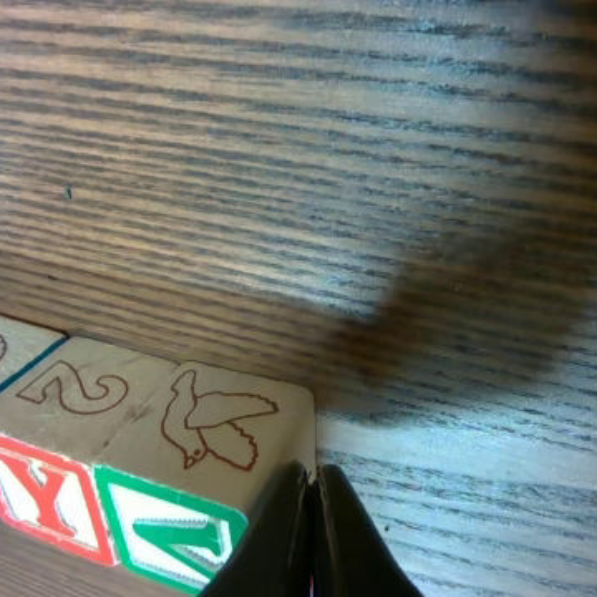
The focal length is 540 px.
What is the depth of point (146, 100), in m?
0.09
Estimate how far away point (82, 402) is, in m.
0.10
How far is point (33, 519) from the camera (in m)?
0.11
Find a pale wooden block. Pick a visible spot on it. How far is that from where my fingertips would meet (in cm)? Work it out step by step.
Where the fingertips would meet: pixel (307, 493), depth ≈ 9.5 cm
Pale wooden block: pixel (45, 425), depth ≈ 9.8 cm
Ahead = object depth - fingertip depth = 9.8 - 9.5 = 0.3 cm
Right of the fingertips ≈ -4.8 cm
Down from the fingertips ≈ -1.1 cm
Total distance = sqrt(ahead^2 + right^2 + down^2) = sqrt(0.3^2 + (-4.8)^2 + (-1.1)^2) = 4.9 cm
